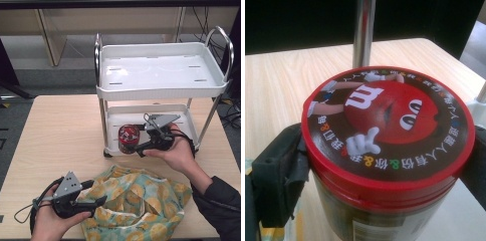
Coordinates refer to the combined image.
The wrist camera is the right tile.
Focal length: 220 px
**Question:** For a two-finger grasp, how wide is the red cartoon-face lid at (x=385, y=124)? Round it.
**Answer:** 3 cm

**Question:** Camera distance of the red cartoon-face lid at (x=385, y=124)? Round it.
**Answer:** 8 cm

